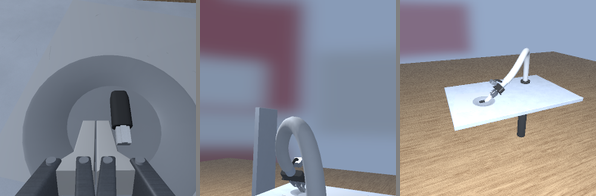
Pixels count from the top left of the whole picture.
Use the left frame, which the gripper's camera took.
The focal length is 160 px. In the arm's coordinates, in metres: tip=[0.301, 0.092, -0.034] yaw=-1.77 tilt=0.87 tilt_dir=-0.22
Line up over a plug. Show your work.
Plug: pixel (121, 117)
Going straight down, the gripper lands at: (95, 137)
Error right in the image ~ 0.022 m
Error up in the image ~ 0.015 m
Image right, in the arm's axes = (cos(yaw), sin(yaw)) = (cos(-1.77), sin(-1.77)) = (-0.198, -0.980)
Image up, in the arm's axes = (-sin(yaw), cos(yaw)) = (0.980, -0.198)
Move = error right * image right + error up * image up = 0.022 * (-0.198, -0.980) + 0.015 * (0.980, -0.198) = (0.010, -0.025) m
Target = tip + move = (0.301, 0.092) + (0.010, -0.025) = (0.311, 0.067) m
Distance to move = sqrt(0.010**2 + (-0.025)**2) = 0.027 m
Lined up to begin with (within 0.02 m)? 0.027 >= 0.02, so no
